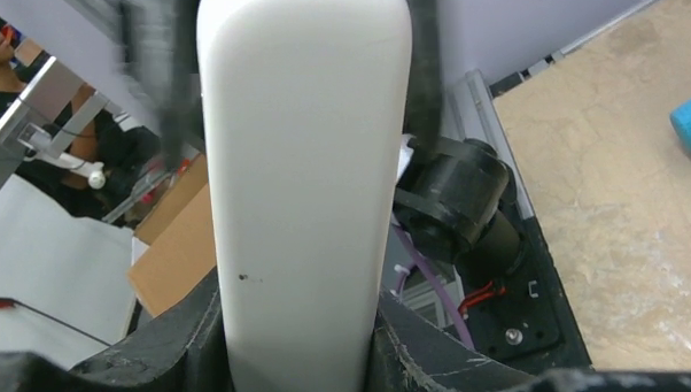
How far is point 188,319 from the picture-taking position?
93 mm

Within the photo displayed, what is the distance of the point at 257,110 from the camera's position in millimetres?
63

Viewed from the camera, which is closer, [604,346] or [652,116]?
[604,346]

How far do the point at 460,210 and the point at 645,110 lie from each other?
0.23m

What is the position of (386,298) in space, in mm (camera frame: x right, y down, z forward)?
(9, 23, 111)

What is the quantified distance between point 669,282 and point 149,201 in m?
1.40

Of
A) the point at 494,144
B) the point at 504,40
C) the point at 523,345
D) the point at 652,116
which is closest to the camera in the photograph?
the point at 523,345

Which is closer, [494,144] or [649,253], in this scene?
[649,253]

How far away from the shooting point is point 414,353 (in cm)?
8.1

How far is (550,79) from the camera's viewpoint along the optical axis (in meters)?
0.58

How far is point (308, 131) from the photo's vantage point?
0.07 meters

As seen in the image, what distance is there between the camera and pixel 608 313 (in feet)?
1.30

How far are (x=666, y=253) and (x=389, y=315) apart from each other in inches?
14.80

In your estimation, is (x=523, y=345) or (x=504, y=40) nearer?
(x=523, y=345)

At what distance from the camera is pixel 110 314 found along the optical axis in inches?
101.67

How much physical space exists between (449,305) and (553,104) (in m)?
0.25

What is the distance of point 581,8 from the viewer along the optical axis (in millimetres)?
613

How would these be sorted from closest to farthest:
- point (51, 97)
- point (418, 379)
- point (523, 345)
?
point (418, 379) → point (523, 345) → point (51, 97)

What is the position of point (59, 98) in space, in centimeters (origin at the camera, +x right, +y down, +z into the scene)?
(-61.4, -21.0, 101.7)

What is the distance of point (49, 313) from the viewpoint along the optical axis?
2.31 m

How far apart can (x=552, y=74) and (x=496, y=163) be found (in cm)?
25.4

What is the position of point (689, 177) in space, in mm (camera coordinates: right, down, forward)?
(271, -14, 418)
